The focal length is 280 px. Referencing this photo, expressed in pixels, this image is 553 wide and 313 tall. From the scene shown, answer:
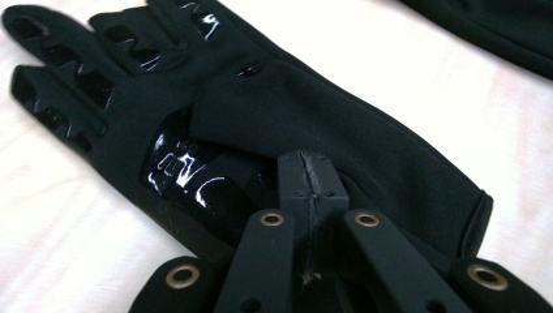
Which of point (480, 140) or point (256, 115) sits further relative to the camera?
point (480, 140)

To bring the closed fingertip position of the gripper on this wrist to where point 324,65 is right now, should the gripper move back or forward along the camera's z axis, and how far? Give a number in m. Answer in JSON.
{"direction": "forward", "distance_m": 0.036}

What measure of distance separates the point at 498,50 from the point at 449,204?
0.402 feet

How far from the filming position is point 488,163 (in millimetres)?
137

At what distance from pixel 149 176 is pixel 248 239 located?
0.049m

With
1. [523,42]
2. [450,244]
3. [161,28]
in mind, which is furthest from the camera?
[523,42]

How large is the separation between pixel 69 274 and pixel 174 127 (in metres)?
0.066

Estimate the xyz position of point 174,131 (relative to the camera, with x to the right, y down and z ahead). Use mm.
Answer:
(-38, -10, 105)

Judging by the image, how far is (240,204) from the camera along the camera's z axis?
3.78 inches

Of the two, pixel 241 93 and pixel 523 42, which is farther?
pixel 523 42

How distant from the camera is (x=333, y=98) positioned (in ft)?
0.385

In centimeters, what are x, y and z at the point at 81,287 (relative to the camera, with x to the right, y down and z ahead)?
(-7.1, 4.8, 10.2)

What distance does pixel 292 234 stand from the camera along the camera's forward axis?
66mm

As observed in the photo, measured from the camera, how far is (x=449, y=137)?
140 mm

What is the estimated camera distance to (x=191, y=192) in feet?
0.313

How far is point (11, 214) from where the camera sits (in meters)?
0.109

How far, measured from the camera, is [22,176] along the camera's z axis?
114mm

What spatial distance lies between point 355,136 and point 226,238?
0.063 metres

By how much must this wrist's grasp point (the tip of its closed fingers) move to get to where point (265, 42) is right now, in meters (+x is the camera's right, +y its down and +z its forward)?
(-0.015, -0.065, 0.028)

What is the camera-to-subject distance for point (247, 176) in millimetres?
101

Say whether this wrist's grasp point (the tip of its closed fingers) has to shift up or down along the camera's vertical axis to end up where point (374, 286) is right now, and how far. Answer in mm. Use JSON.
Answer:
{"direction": "down", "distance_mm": 18}

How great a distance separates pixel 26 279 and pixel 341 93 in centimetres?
14.0

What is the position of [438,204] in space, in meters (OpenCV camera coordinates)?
(0.058, 0.017, 0.100)

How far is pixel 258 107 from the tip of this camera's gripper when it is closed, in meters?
0.032

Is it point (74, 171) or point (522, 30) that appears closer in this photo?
point (74, 171)

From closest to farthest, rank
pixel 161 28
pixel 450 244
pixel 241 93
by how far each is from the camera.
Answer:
pixel 450 244 < pixel 241 93 < pixel 161 28

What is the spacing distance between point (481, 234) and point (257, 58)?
118 mm
